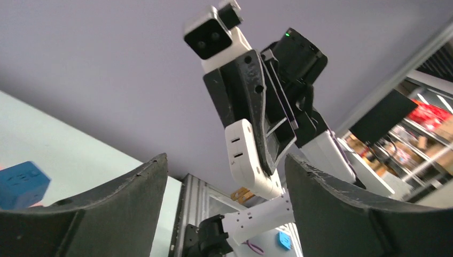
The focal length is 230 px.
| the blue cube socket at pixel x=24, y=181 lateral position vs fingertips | left 35.4 centimeters |
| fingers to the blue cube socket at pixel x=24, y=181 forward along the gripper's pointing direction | 10.5 centimeters |
